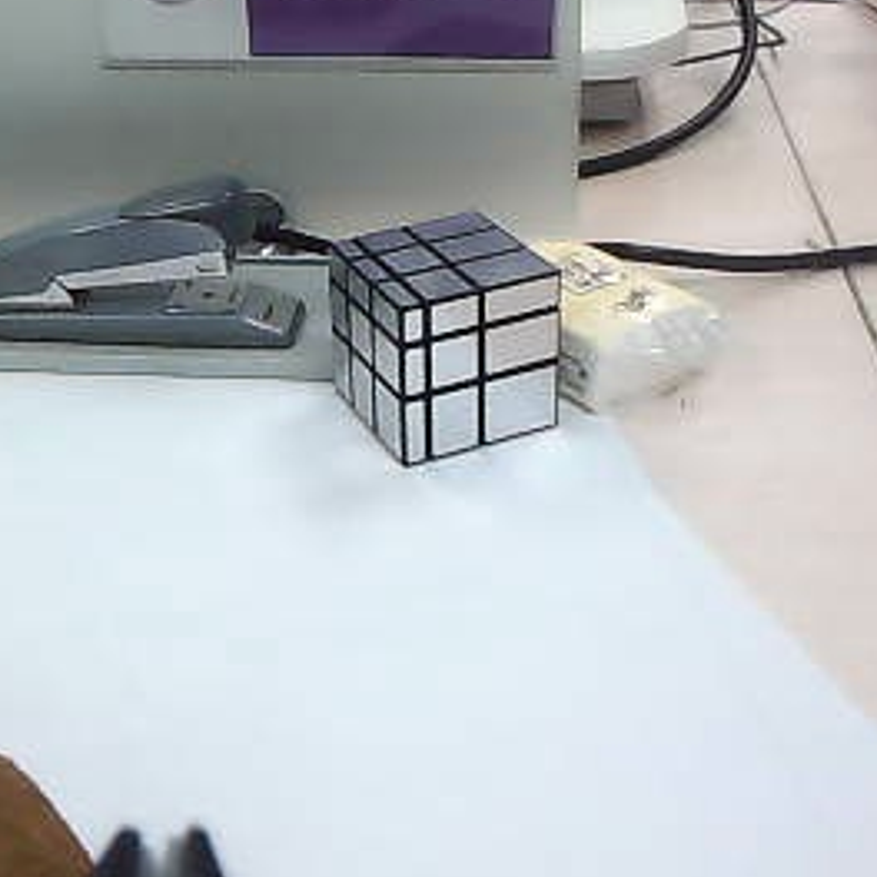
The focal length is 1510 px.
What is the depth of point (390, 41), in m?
0.59
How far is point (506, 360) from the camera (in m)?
0.48
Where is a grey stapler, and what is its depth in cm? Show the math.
Position in the image: (121, 274)
Opposite edges: (122, 207), (122, 343)
Size in the image = 343 - 207 = 136 px
Real size: about 5.2 cm
Distance = focal length * real size / size in the image = 1510 * 5.2 / 136 = 57.7 cm
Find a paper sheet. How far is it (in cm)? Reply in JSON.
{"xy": [539, 805], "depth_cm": 35.3}
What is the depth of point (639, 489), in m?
0.47
